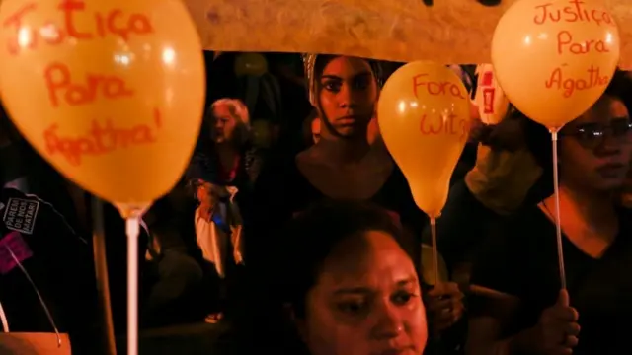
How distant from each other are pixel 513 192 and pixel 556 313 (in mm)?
357

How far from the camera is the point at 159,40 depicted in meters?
1.09

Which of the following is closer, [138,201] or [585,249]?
[138,201]

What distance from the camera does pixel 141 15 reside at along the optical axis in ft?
3.57

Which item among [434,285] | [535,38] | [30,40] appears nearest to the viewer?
[30,40]

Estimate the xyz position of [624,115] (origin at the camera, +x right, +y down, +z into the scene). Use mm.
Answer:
(902, -180, 2146)

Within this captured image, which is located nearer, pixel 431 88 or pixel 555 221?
pixel 431 88

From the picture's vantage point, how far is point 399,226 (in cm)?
189

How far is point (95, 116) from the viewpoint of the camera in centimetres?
106

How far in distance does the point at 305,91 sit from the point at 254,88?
0.46ft

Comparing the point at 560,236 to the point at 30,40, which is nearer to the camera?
the point at 30,40

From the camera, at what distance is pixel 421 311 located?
1.86 meters

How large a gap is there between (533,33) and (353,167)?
53cm

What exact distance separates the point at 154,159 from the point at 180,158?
0.05 meters

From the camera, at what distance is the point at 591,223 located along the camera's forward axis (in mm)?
2109

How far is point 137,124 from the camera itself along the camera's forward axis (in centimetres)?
108

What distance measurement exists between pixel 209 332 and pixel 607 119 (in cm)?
129

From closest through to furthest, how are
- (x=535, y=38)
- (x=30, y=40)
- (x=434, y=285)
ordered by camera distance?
(x=30, y=40)
(x=535, y=38)
(x=434, y=285)

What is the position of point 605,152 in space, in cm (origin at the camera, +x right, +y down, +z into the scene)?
(84, -7, 213)

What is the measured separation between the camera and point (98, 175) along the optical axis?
1103 millimetres

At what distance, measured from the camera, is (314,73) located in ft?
5.88

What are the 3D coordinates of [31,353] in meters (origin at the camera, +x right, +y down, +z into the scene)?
(-0.59, 0.36, 1.51)

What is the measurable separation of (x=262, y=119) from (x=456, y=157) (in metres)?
0.47
